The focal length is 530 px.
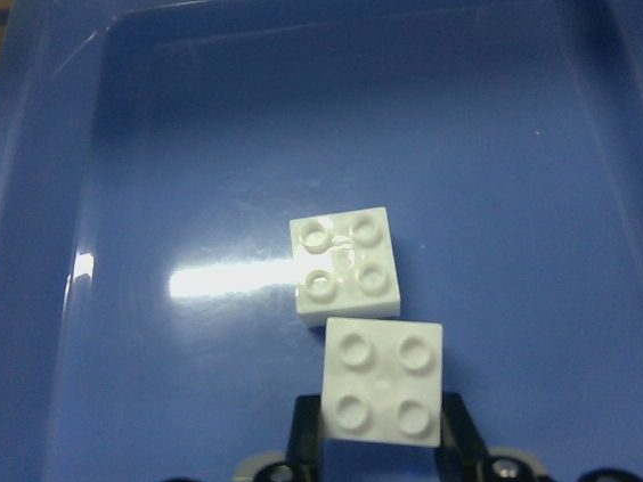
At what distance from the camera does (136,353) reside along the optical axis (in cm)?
18.5

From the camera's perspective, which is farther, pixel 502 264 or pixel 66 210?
pixel 66 210

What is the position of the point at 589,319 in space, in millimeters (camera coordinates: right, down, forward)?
(86, 25, 168)

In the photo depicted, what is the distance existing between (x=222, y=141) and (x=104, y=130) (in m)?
0.052

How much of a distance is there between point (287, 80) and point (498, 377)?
0.140m

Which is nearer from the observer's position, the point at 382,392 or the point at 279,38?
the point at 382,392

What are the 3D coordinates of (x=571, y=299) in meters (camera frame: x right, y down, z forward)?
(0.082, 0.019, 0.171)

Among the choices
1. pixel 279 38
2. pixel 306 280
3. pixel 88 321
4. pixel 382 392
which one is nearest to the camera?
pixel 382 392

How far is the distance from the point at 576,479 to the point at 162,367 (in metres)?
0.134

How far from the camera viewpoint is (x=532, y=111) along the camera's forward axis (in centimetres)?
19.8

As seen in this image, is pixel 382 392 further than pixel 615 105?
No

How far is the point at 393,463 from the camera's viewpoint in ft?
0.526

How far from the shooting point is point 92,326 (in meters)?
0.191

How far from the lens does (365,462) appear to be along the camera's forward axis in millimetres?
161

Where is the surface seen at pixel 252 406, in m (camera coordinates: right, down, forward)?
(-0.022, 0.053, 0.172)

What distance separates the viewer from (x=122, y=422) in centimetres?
17.7

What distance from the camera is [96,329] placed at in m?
0.190

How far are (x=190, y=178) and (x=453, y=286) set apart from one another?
0.353ft

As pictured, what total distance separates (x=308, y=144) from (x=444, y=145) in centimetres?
5.2

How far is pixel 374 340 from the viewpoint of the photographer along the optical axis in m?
0.146

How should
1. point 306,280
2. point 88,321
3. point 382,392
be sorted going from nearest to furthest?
point 382,392 < point 306,280 < point 88,321

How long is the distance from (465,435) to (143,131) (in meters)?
0.169

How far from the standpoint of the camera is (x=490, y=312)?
173 mm
